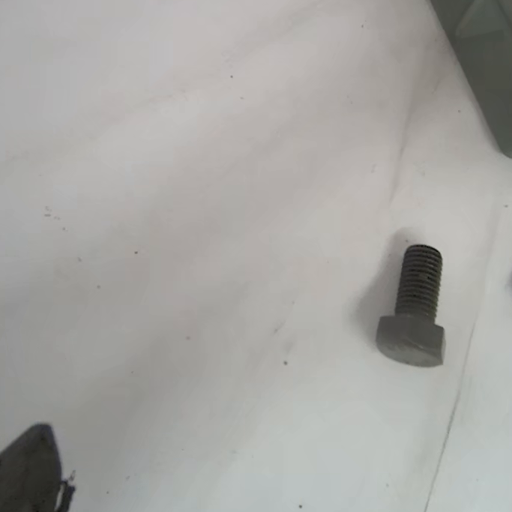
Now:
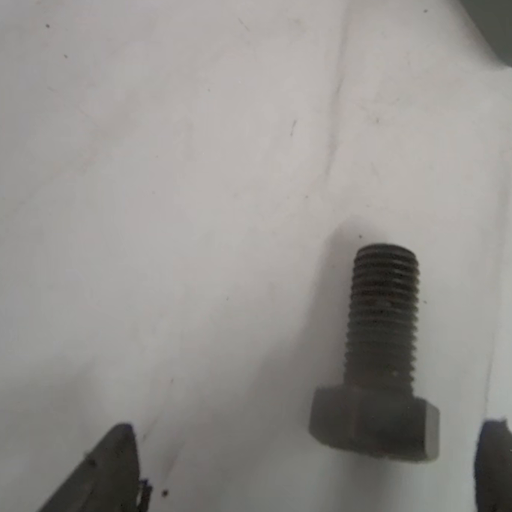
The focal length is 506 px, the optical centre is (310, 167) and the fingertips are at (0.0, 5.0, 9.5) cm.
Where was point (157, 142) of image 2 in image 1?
[293, 161]
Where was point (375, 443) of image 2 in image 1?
[417, 345]
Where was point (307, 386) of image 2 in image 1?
[374, 316]
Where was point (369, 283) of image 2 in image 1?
[415, 265]
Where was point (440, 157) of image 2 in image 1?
[458, 203]
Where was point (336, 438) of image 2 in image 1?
[391, 343]
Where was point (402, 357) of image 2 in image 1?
[431, 307]
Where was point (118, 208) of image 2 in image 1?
[268, 196]
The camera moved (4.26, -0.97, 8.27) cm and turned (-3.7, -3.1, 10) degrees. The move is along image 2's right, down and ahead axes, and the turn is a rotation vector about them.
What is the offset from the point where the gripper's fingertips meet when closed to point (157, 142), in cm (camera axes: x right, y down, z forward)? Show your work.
Match in image 1: (293, 161)
Lens distortion: small
Corrected for the turn = (293, 161) rotated by (3.7, 3.1, -10) degrees = (317, 129)
Parallax in x = 317 - 157 = 160 px
Pixels from centre = 317 - 310 = 7 px
Depth = (focal length · move right - pixels from centre · move ahead) / parallax = (506 · 4.26 - 7 · 8.27) / 160 = (2155.56 - 57.89) / 160 = 2097.67 / 160 = 13.1 cm
Right of the camera = (x - centre x) · depth / focal length = (157 - 310) · 13.1 / 506 = -4.0 cm
Down from the camera = (y - centre y) · depth / focal length = (142 - 167) · 13.1 / 506 = -0.6 cm
From the fingertips = (right, down, depth) - fingertips = (-4.0, -0.6, 13.1) - (0.0, 5.0, 9.5) = (-4.0, -5.6, 3.6) cm
Between the fingers? no
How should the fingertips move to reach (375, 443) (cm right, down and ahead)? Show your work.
Match in image 1: (417, 345)
Lens distortion: small
Corrected for the turn = (417, 345) rotated by (3.7, 3.1, -10) degrees = (470, 288)
Parallax in y = 288 - 443 = -155 px
Pixels from centre = 288 - 167 = 121 px
Depth = (focal length · move down - pixels from centre · move ahead) / parallax = (506 · (-0.97) - 121 · 8.27) / (-155) = (-490.82 - 1000.67) / (-155) = -1491.49 / (-155) = 9.6 cm
Right of the camera ≈ 1.3 cm
Down from the camera ≈ 4.9 cm
From the fingertips = (right, down, depth) - fingertips = (1.3, 4.9, 9.6) - (0.0, 5.0, 9.5) = (1.3, -0.1, 0.1) cm
Between the fingers? yes
